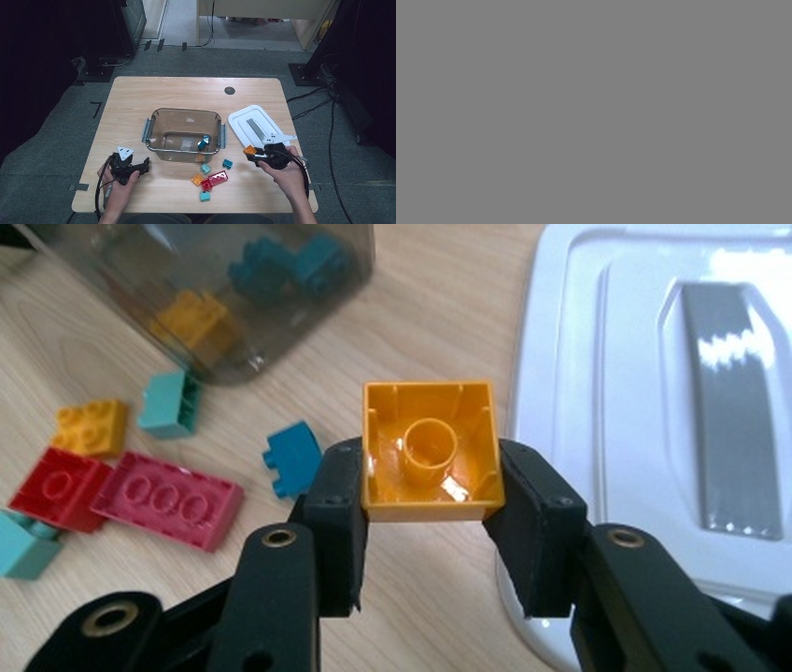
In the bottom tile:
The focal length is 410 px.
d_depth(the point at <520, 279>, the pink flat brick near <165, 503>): 1.5 inches
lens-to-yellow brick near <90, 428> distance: 8.0 inches
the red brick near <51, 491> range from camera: 7.2 inches
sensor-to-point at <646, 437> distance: 6.7 inches
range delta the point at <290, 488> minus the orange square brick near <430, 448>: 2.7 inches
